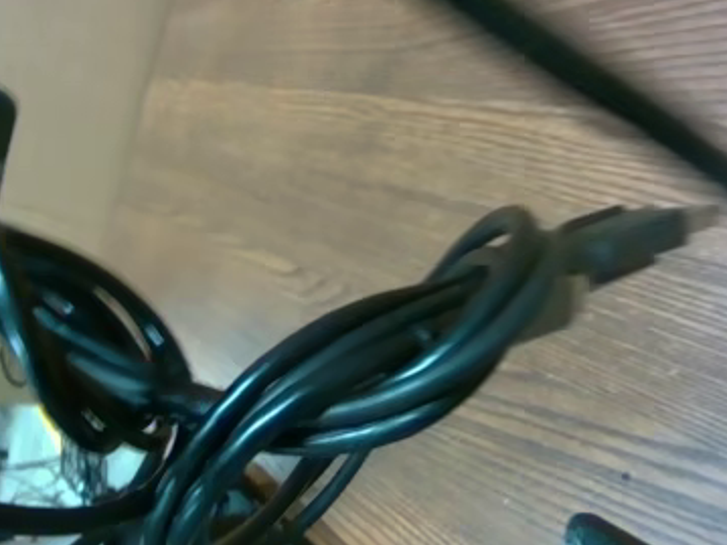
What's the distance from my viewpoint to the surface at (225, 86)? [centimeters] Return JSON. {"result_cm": 76.8}
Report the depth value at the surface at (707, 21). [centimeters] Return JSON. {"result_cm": 39.9}
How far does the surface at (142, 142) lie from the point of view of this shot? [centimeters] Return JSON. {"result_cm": 91.0}
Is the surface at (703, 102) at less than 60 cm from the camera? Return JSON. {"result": true}
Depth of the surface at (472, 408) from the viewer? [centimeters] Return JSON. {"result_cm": 45.1}
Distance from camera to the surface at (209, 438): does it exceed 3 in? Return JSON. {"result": true}
